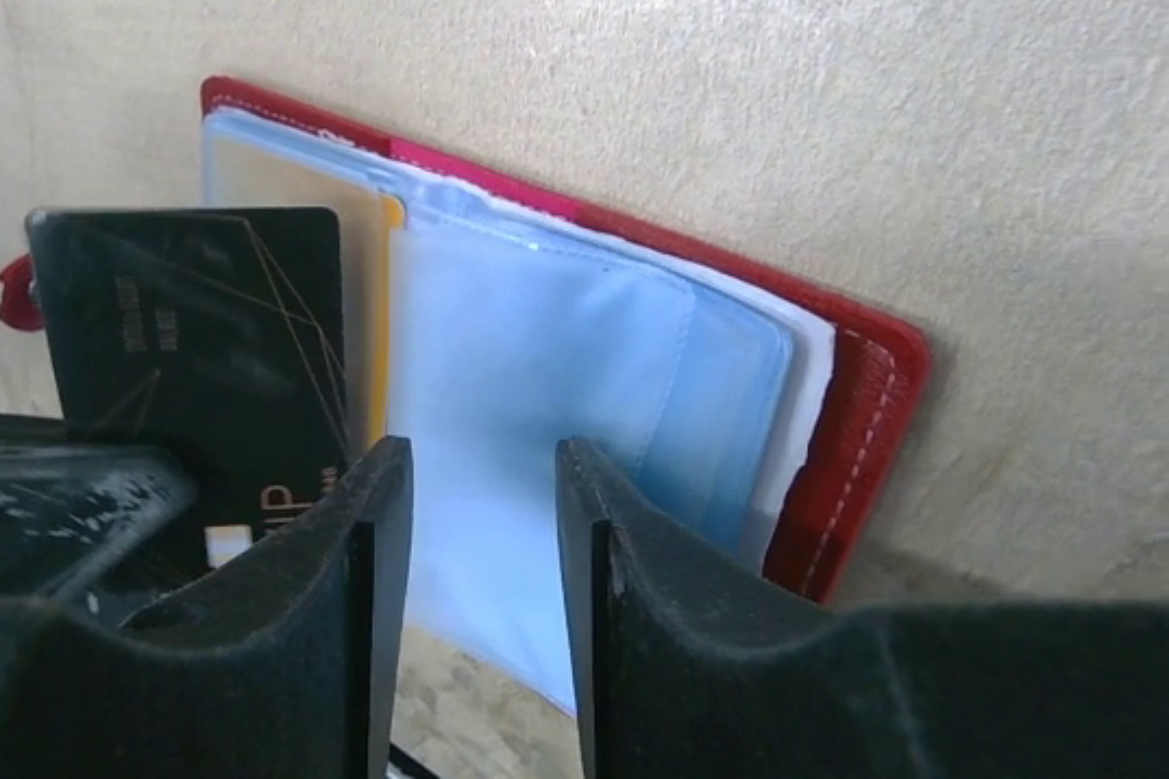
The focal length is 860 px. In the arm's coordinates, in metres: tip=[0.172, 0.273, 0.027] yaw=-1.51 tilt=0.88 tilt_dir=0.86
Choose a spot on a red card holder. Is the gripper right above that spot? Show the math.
Red card holder: pixel (880, 351)
Where the gripper would land: (520, 437)
Offset right in the picture ~ 0.058 m
Offset up in the picture ~ 0.027 m
Picture right, in the arm's axes = (cos(yaw), sin(yaw)) = (cos(-1.51), sin(-1.51)) = (0.061, -0.998)
Picture up, in the arm's axes = (-sin(yaw), cos(yaw)) = (0.998, 0.061)
Move = offset right * picture right + offset up * picture up = 0.058 * (0.061, -0.998) + 0.027 * (0.998, 0.061) = (0.030, -0.056) m
New position = tip + move = (0.172, 0.273) + (0.030, -0.056) = (0.202, 0.217) m
Length of the move = sqrt(0.030**2 + (-0.056)**2) = 0.064 m
Lined up (within 0.02 m)? 0.064 >= 0.02, so no
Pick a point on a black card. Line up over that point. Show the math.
Black card: pixel (194, 320)
Where the gripper would land: (520, 437)
Offset right in the picture ~ -0.056 m
Offset up in the picture ~ 0.018 m
Picture right, in the arm's axes = (cos(yaw), sin(yaw)) = (cos(-1.51), sin(-1.51)) = (0.061, -0.998)
Picture up, in the arm's axes = (-sin(yaw), cos(yaw)) = (0.998, 0.061)
Move = offset right * picture right + offset up * picture up = -0.056 * (0.061, -0.998) + 0.018 * (0.998, 0.061) = (0.015, 0.057) m
New position = tip + move = (0.172, 0.273) + (0.015, 0.057) = (0.187, 0.330) m
Length of the move = sqrt(0.015**2 + 0.057**2) = 0.059 m
Lined up to begin with (within 0.02 m)? 0.059 >= 0.02, so no
